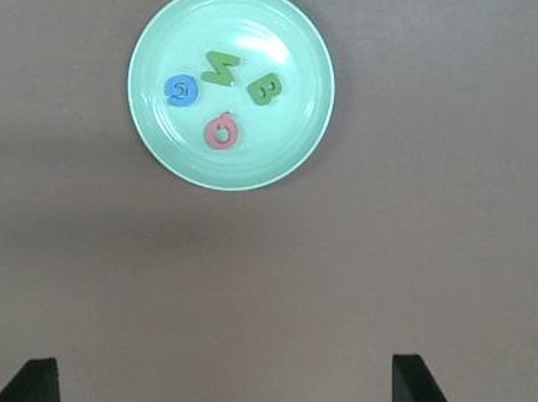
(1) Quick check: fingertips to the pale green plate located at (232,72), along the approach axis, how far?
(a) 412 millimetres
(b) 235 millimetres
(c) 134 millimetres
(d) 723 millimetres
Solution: (a) 412 millimetres
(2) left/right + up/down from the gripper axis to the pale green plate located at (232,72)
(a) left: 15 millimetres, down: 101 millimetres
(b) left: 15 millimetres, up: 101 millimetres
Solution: (b) left: 15 millimetres, up: 101 millimetres
